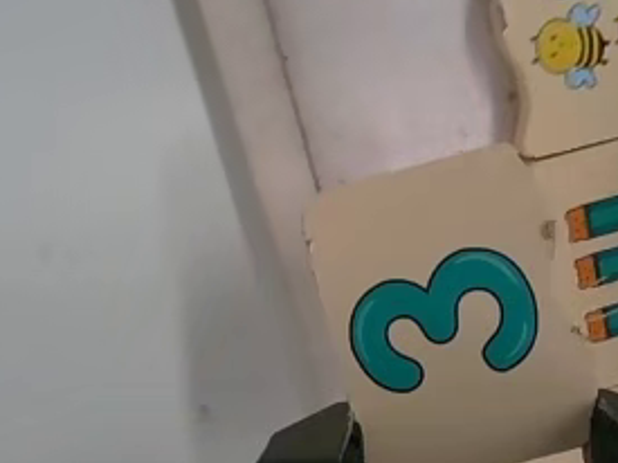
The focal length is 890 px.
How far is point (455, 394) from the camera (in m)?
0.096
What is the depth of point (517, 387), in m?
0.096
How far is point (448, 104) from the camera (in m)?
0.121
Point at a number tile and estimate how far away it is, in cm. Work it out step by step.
Pixel: (464, 367)
Edge pixels: (337, 351), (551, 291)
Apparent span = √((551 − 337)² + (351 − 291)²) = 222 px
True span ≈ 2.4 cm
Depth = focal length × true span ÷ apparent span = 890 × 2.4 ÷ 222 = 9.6 cm
